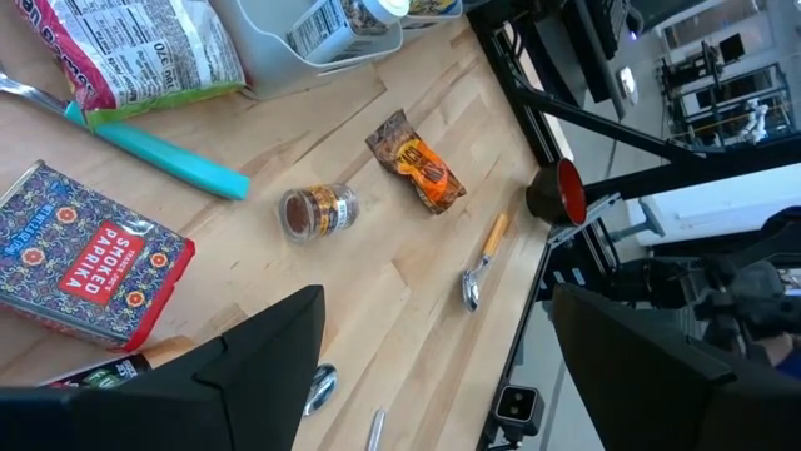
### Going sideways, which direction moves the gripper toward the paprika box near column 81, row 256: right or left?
Left.

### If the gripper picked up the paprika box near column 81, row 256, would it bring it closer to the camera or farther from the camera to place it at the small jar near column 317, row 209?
Farther.

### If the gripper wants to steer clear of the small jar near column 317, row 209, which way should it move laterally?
Right.

